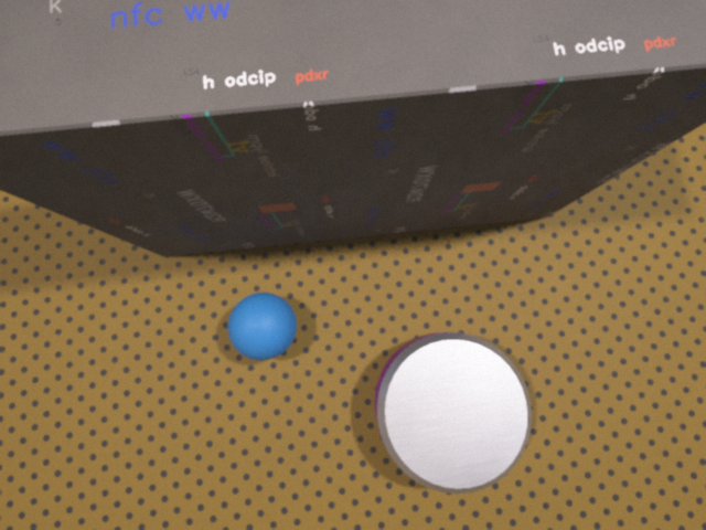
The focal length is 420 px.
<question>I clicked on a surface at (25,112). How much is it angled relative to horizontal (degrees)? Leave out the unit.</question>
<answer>0</answer>
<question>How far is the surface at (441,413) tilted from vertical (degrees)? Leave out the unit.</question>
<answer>90</answer>
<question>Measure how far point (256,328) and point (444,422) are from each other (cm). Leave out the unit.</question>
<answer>11.3</answer>
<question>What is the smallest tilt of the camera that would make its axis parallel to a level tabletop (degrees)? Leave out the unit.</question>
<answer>81</answer>
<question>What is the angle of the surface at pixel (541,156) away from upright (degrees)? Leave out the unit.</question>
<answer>0</answer>
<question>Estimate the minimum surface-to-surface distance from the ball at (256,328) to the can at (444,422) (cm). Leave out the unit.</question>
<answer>5.6</answer>
